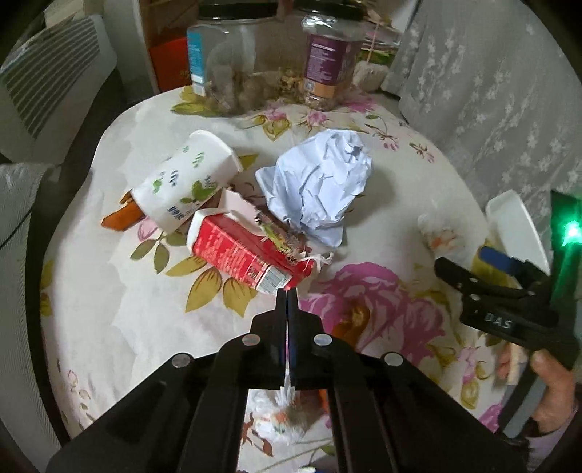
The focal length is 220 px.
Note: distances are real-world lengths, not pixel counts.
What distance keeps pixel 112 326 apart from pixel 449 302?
1.089ft

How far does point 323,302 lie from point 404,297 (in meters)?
0.080

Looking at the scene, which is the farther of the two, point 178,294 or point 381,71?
point 381,71

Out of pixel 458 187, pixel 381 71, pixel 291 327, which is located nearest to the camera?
pixel 291 327

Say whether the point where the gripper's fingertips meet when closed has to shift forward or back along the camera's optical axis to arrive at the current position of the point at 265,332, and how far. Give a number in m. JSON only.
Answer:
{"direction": "back", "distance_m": 0.049}

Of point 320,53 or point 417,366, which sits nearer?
point 417,366

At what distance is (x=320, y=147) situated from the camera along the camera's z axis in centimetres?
15.5

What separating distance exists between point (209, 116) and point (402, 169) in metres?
0.259

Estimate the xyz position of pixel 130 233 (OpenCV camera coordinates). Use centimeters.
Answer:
(-15.6, -0.7, 18.4)

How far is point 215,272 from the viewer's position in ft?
0.585

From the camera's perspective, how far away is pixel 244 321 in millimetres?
165

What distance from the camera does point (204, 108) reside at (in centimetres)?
25.6

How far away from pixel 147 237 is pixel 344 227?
18.9cm

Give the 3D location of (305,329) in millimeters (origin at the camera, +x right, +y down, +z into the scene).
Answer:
(7, 36, 85)

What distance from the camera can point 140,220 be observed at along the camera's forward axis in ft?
0.624

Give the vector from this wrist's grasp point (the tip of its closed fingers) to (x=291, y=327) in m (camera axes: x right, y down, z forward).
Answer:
(0.002, 0.000, -0.044)

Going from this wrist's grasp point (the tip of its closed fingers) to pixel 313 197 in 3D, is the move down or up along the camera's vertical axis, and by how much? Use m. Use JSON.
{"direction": "up", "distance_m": 0.067}

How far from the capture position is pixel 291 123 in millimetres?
258

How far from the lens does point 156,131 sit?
238 mm

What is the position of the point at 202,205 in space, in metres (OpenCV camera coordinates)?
(-0.070, -0.029, 0.175)

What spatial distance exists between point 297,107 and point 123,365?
36.5cm

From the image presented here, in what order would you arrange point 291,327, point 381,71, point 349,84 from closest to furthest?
point 291,327, point 349,84, point 381,71

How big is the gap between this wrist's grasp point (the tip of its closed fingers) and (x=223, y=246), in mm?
58

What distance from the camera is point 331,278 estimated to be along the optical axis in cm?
18.7

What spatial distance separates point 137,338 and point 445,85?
2.756 feet

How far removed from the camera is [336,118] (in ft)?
0.898

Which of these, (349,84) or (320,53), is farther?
(349,84)
